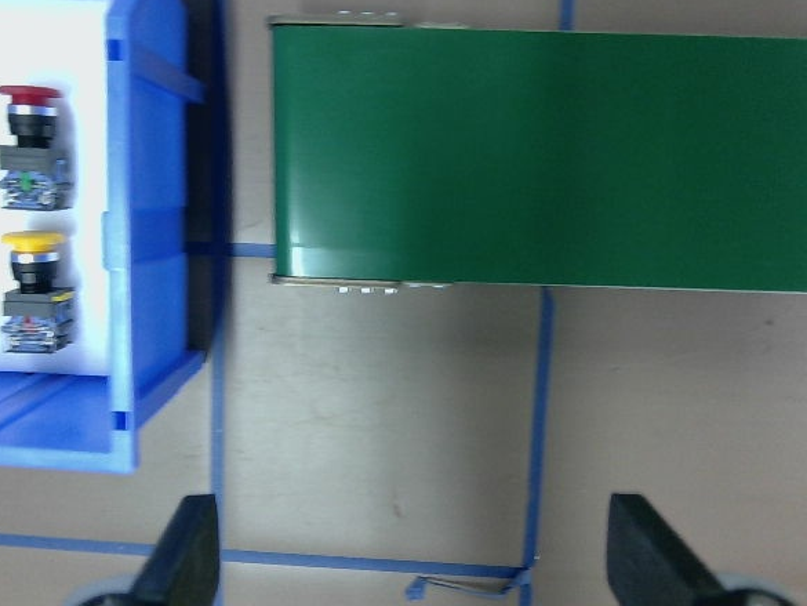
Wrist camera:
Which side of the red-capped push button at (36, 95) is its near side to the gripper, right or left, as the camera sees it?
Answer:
right
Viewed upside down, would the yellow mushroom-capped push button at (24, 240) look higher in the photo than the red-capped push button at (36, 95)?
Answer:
yes
